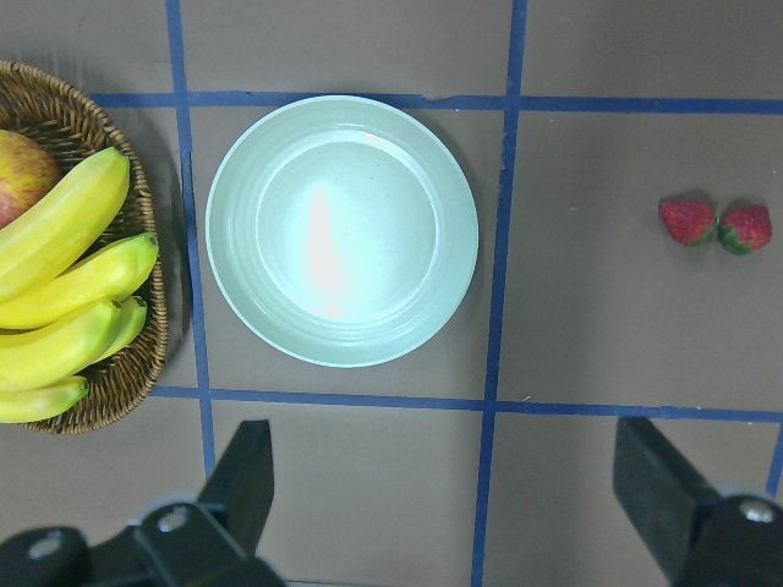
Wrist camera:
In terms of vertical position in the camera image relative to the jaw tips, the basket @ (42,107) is further up.
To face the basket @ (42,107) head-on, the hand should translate 27.5 centimetres left and 11.7 centimetres up.
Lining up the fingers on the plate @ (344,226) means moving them 6.0 centimetres left and 3.0 centimetres up.
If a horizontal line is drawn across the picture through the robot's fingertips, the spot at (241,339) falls above it.
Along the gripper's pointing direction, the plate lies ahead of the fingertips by 28.0 centimetres.
